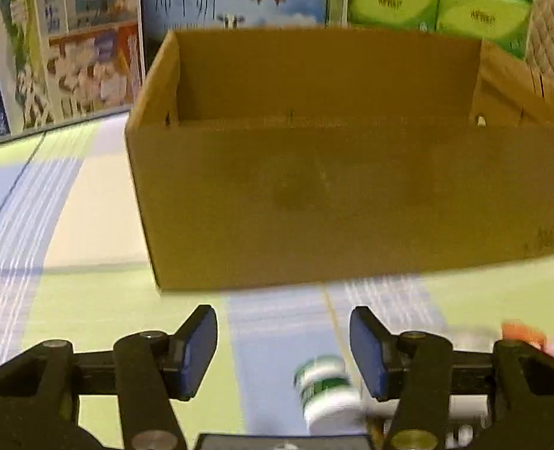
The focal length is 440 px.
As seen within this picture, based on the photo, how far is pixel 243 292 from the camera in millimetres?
308

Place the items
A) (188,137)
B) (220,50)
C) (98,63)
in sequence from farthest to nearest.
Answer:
(98,63)
(220,50)
(188,137)

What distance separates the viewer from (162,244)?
0.273m

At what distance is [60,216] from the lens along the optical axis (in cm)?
36.6

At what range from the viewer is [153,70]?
296 millimetres

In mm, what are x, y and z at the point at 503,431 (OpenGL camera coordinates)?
(36, -34, -59)

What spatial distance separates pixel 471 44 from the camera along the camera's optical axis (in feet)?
1.346

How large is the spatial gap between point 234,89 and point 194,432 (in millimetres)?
319

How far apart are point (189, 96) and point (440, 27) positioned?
35.8 cm

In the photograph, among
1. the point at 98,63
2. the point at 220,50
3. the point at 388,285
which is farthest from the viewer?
the point at 98,63

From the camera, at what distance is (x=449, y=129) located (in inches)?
9.30

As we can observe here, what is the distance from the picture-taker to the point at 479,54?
0.417m

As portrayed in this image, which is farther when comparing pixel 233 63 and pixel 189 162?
pixel 233 63

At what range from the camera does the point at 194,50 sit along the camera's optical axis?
0.393 meters

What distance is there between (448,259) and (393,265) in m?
0.044

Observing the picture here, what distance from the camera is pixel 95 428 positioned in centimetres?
21.7

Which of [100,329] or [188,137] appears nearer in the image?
[188,137]

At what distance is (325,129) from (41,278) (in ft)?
0.789

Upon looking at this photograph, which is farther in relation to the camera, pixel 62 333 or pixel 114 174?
pixel 114 174

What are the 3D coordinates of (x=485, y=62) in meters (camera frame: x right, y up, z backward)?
(0.220, 0.170, -0.408)

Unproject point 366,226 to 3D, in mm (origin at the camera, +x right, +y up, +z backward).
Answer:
(57, -1, -280)

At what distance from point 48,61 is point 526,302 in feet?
1.749

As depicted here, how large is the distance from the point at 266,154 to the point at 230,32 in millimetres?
209
